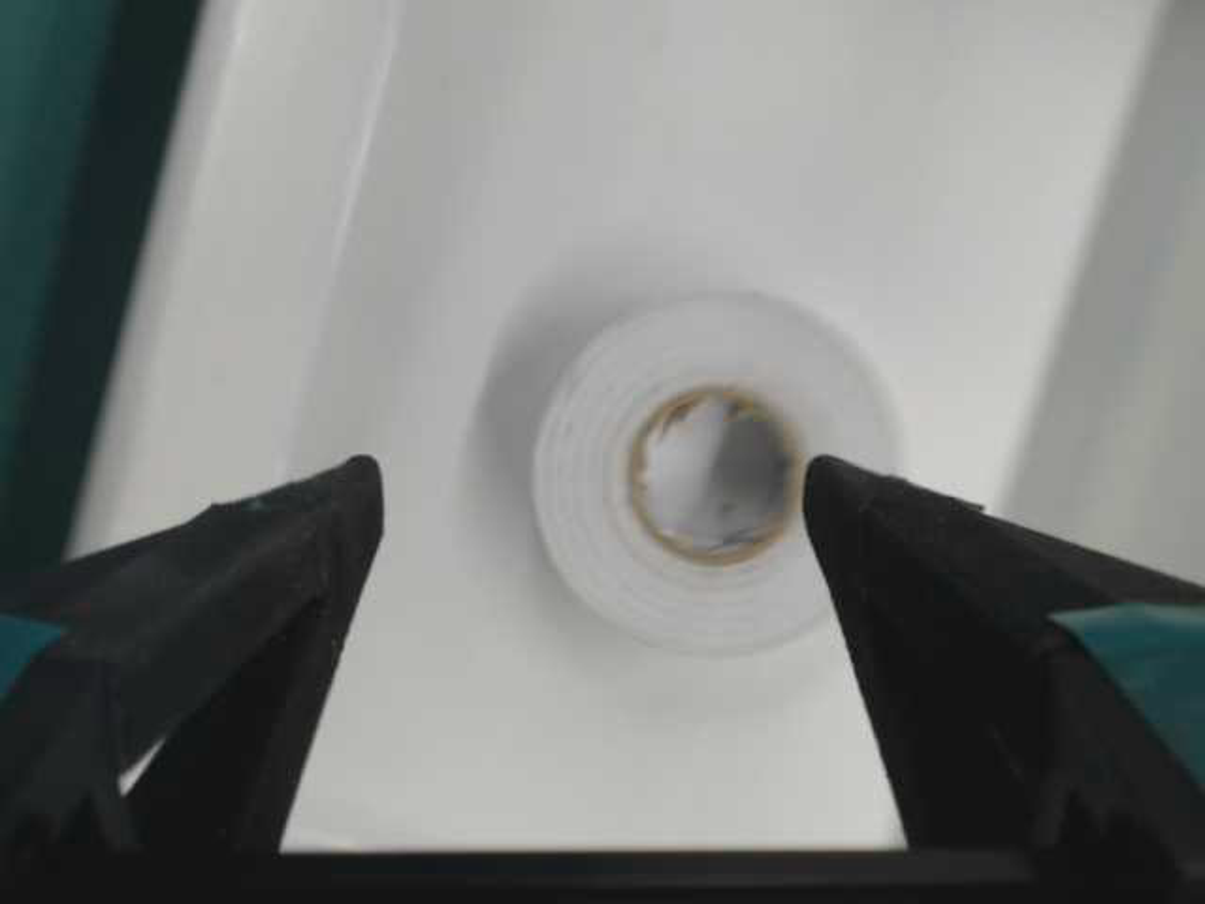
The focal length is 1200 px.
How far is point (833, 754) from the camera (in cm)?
27.3
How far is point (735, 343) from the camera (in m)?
0.244
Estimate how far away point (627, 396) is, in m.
0.246
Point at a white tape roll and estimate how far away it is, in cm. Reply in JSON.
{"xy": [688, 419], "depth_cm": 24.9}
